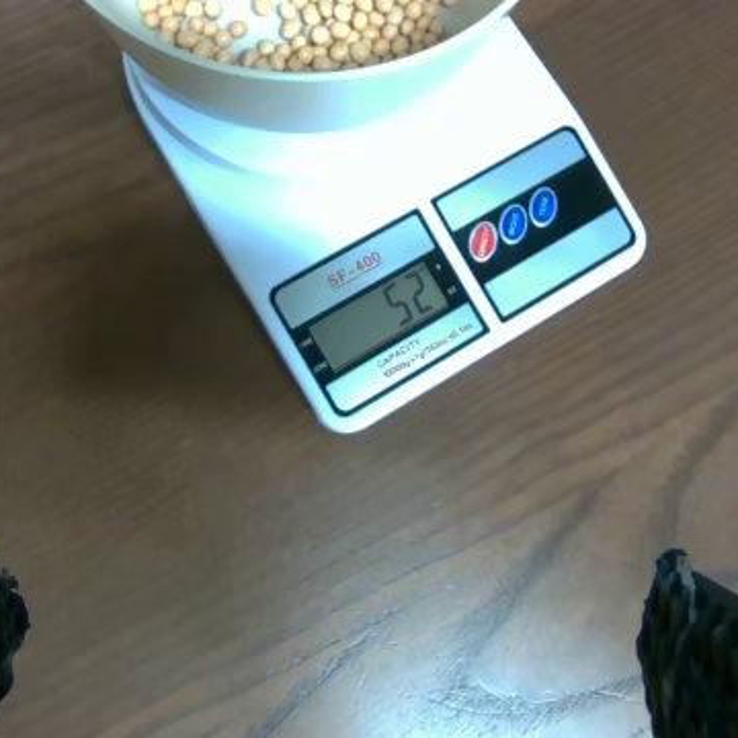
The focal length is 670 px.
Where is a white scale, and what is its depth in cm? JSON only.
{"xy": [417, 228], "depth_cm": 25.7}
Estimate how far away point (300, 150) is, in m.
0.242
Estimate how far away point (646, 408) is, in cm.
26.9
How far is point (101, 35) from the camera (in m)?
0.287
